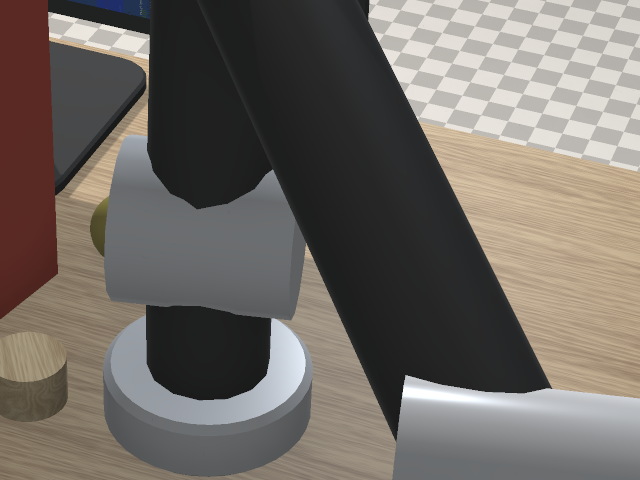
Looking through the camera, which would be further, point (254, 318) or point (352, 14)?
point (254, 318)

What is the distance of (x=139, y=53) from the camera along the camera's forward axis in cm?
281.3

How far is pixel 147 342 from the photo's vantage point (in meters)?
1.08

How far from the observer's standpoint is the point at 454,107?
273.7 cm

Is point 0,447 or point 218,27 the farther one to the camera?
point 0,447

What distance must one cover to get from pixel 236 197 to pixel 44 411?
0.592 ft

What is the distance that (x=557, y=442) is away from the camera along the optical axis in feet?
2.53

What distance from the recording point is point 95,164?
1296mm

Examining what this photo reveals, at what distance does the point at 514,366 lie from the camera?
803 mm

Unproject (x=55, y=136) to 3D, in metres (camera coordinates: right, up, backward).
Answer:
(-0.164, 0.064, -1.301)

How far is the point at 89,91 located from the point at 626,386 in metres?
0.41

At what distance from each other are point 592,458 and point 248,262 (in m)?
0.28

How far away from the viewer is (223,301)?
1.02 metres

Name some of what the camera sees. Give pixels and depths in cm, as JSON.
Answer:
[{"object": "cylinder", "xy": [32, 376], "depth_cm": 108.6}]

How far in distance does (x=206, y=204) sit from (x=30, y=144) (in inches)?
6.74

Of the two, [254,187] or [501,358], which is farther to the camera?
[254,187]

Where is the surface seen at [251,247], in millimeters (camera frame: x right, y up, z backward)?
(-33, -4, -998)

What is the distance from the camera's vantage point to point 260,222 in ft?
3.27
